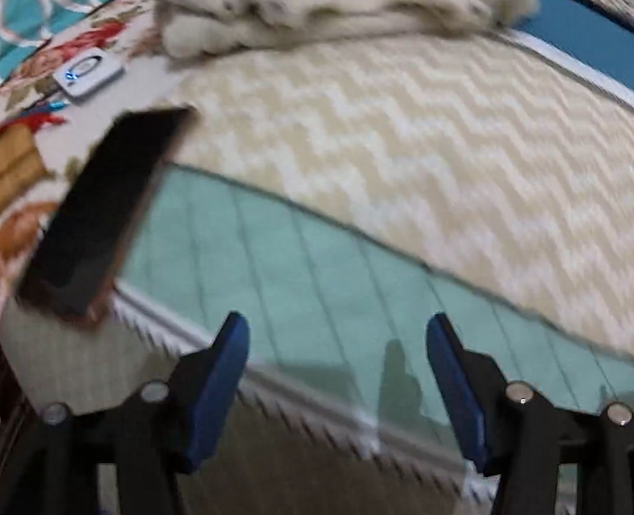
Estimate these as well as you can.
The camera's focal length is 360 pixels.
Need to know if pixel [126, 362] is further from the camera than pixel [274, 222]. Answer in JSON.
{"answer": false}

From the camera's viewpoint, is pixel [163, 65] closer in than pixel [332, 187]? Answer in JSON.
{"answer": false}

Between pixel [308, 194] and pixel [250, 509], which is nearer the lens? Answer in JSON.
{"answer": "pixel [250, 509]"}

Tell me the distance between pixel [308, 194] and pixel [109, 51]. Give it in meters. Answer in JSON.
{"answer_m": 0.317}

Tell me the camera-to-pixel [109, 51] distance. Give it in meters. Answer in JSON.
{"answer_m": 0.305}

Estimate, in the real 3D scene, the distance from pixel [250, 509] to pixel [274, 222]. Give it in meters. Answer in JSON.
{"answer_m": 0.134}

